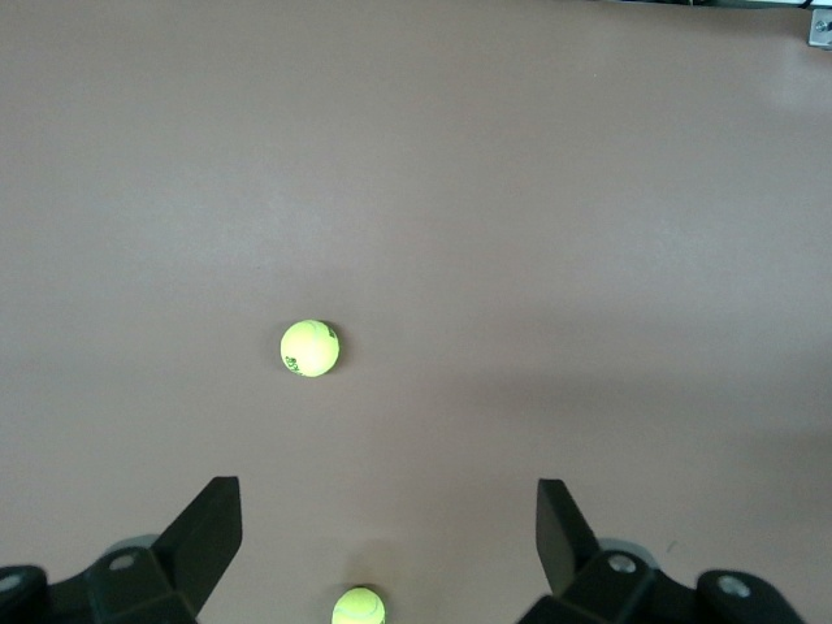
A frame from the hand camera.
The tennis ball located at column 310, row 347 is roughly 66 mm across.
